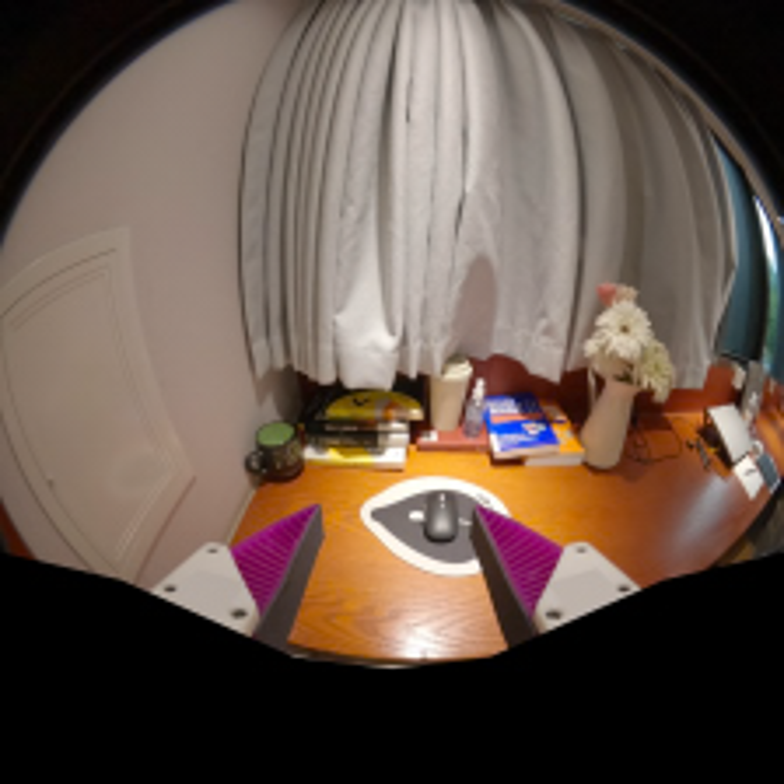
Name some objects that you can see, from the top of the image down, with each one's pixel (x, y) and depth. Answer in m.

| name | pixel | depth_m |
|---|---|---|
| white flower | [624, 292] | 0.428 |
| white flower | [621, 330] | 0.423 |
| white flower | [607, 365] | 0.475 |
| white paper cup | [449, 390] | 0.627 |
| yellow black book | [337, 407] | 0.667 |
| clear plastic bottle | [474, 411] | 0.632 |
| blue book | [516, 425] | 0.653 |
| white flower vase | [603, 435] | 0.551 |
| dark green mug | [278, 446] | 0.537 |
| orange book | [572, 449] | 0.585 |
| black computer mouse | [442, 512] | 0.489 |
| gray mouse pad | [404, 519] | 0.504 |

